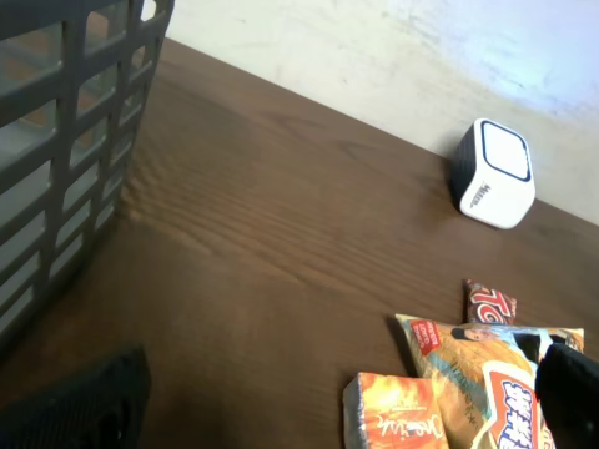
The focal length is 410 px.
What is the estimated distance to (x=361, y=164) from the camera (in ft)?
1.583

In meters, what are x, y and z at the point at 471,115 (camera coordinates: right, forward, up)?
(0.241, 0.546, 0.153)

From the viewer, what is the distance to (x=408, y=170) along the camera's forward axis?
51.5 centimetres

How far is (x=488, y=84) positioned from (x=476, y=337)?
1.324 ft

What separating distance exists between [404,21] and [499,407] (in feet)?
1.484

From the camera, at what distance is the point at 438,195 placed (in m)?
0.497

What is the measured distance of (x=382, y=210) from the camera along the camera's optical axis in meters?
0.426

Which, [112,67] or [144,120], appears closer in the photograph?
[112,67]

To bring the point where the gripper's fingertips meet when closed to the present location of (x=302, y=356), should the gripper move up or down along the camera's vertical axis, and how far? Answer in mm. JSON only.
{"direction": "down", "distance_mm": 52}

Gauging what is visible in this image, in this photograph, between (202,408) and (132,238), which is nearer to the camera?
(202,408)

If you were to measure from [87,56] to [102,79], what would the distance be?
0.104ft

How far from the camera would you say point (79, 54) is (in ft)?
0.413

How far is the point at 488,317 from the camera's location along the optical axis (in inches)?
13.30

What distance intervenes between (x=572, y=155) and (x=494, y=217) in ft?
0.681

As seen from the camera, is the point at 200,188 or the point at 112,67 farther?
the point at 200,188

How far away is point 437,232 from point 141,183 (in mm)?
295

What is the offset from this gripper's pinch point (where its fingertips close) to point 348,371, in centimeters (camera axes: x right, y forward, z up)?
(2.5, 17.4, -6.4)

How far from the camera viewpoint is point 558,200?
60.5cm

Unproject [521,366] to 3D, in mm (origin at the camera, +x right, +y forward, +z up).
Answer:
(131, 226, -84)

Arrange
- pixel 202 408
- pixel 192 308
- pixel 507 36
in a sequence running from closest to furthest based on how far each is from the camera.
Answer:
pixel 202 408 < pixel 192 308 < pixel 507 36

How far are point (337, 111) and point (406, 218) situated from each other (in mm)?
215

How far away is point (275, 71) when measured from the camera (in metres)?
0.550

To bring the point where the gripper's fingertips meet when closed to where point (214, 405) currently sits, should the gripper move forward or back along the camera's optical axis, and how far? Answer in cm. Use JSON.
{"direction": "forward", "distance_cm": 13.1}

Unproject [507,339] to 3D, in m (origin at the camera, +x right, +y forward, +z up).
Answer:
(0.132, 0.244, -0.073)

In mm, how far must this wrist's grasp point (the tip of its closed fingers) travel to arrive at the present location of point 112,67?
137

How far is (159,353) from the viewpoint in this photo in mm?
237

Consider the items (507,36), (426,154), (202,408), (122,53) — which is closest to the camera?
(122,53)
